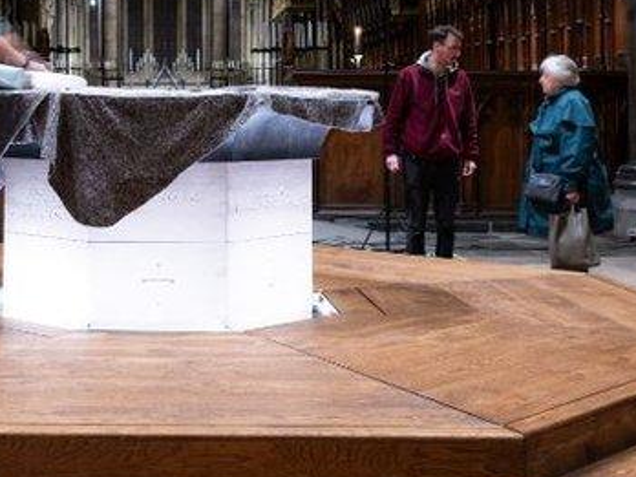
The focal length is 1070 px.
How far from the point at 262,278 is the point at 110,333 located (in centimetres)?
58

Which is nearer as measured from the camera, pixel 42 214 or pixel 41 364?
pixel 41 364

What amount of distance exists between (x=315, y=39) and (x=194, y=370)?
21385 mm

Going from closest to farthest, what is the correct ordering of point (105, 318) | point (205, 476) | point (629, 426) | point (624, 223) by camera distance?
point (205, 476) → point (629, 426) → point (105, 318) → point (624, 223)

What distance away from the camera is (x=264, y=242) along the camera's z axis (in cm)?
388

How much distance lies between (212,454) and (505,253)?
6.66 metres

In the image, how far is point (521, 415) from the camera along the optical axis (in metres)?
2.81

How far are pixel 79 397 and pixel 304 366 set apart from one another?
732 mm

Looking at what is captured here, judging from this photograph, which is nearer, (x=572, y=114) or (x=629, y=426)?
(x=629, y=426)

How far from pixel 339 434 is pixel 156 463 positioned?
0.44 meters

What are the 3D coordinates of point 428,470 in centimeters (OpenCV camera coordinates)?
(25, 54, 264)

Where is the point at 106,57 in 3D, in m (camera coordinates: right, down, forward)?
(-7.77, -6.67, 38.72)

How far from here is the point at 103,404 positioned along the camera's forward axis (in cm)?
274

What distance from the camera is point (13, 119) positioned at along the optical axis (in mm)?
3537

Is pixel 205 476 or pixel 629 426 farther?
pixel 629 426

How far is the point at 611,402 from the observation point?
2963 millimetres

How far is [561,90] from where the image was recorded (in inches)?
224

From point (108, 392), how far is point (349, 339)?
1.05 m

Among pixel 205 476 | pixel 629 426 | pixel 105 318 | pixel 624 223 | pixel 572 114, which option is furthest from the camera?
pixel 624 223

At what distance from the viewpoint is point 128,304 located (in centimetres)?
369

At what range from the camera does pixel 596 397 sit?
3.00 metres

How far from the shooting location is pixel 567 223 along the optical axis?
590 centimetres

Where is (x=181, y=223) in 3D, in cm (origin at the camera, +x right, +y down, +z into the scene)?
(-47, -5, 369)
